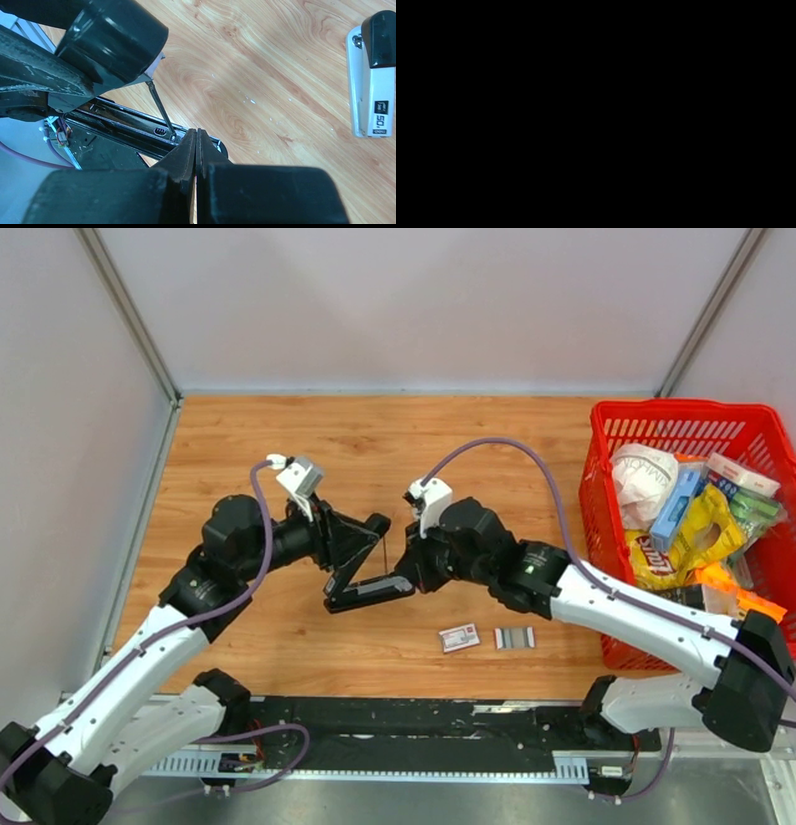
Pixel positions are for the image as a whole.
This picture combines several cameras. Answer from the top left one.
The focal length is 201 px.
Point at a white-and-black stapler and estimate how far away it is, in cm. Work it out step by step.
Position in the image: (371, 93)
Edge pixels: (370, 16), (370, 137)
Span in the image = 137 − 16 = 121 px
Physical span ≈ 14.0 cm
Depth = focal length × physical span / span in the image = 201 × 14.0 / 121 = 23.3 cm
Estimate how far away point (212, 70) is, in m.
0.343
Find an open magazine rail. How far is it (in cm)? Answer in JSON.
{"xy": [136, 126], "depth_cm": 15.8}
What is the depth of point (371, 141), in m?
0.264
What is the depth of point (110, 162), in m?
0.390
